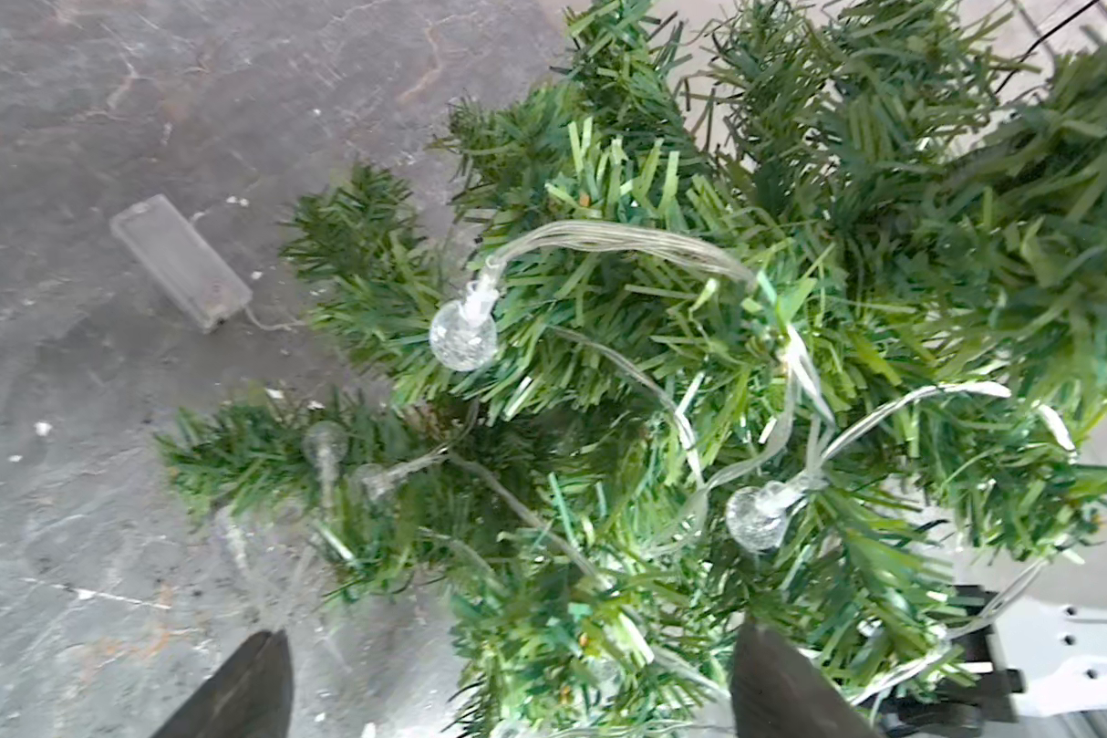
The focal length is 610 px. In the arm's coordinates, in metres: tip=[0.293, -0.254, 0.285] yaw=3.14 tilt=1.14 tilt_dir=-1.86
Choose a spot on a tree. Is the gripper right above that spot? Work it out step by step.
Tree: pixel (912, 272)
Spot straight below the gripper: (215, 732)
Gap right in the picture ~ 0.085 m
Gap up in the picture ~ 0.078 m
Picture right, in the arm's axes = (cos(yaw), sin(yaw)) = (cos(3.14), sin(3.14)) = (-1.000, 0.002)
Picture up, in the arm's axes = (-sin(yaw), cos(yaw)) = (-0.002, -1.000)
Move = gap right * picture right + gap up * picture up = 0.085 * (-1.000, 0.002) + 0.078 * (-0.002, -1.000) = (-0.085, -0.078) m
New position = tip + move = (0.293, -0.254) + (-0.085, -0.078) = (0.208, -0.332) m
Distance to move = sqrt((-0.085)**2 + (-0.078)**2) = 0.115 m
Lined up (within 0.02 m)? 0.115 >= 0.02, so no
